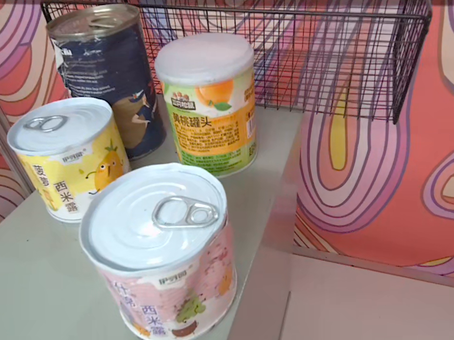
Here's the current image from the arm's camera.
Is the width of the pink-labelled can located at column 155, row 228 above 0.1m?
no
longest dimension the pink-labelled can located at column 155, row 228
Give it in m.
about 0.095m
Which is farther out, the white-lidded can located at column 64, row 140 or the pink-labelled can located at column 155, row 228?
the white-lidded can
need distance the white-lidded can located at column 64, row 140 to the pink-labelled can located at column 155, row 228
Give it in m.
about 0.119m
